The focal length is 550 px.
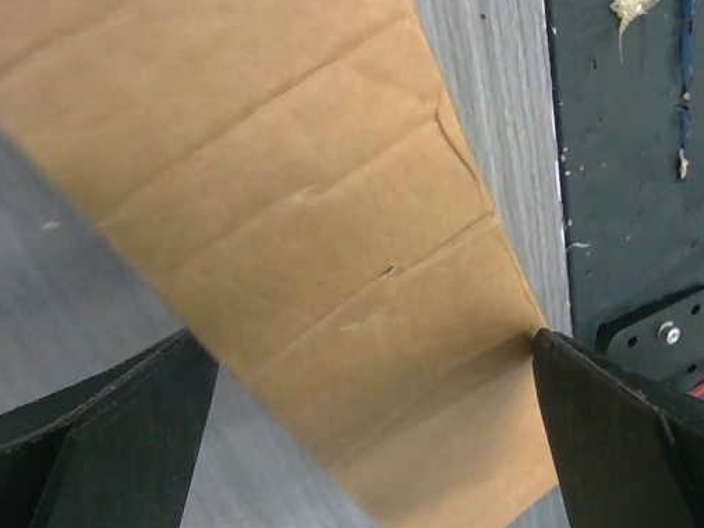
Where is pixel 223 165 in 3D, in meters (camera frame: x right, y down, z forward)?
(-0.023, -0.018, 0.101)

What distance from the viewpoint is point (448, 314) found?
0.133 metres

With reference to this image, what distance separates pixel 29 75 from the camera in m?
0.085

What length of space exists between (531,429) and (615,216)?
11.8 centimetres

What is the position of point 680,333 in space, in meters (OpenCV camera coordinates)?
(0.174, 0.037, 0.277)

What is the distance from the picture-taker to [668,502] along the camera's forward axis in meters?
0.077

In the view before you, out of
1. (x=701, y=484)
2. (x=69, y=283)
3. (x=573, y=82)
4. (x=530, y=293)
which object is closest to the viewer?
(x=701, y=484)

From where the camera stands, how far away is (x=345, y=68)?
10.2 centimetres

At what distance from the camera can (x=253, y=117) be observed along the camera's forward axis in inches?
3.90

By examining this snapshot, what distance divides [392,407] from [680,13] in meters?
0.188

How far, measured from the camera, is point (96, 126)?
0.298 feet

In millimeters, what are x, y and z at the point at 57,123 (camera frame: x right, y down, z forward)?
(-46, -22, 89)

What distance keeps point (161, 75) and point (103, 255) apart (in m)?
0.097

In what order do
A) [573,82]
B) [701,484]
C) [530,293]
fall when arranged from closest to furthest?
[701,484], [530,293], [573,82]

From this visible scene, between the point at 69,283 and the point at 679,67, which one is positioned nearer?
the point at 69,283

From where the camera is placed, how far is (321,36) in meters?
0.098

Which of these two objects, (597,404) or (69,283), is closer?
(597,404)

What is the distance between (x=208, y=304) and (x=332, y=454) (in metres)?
0.053

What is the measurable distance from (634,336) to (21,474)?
10.60 inches

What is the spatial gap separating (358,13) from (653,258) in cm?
21.0

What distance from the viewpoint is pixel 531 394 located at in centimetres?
15.4

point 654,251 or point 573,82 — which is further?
point 654,251

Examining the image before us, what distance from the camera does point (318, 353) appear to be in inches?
4.88
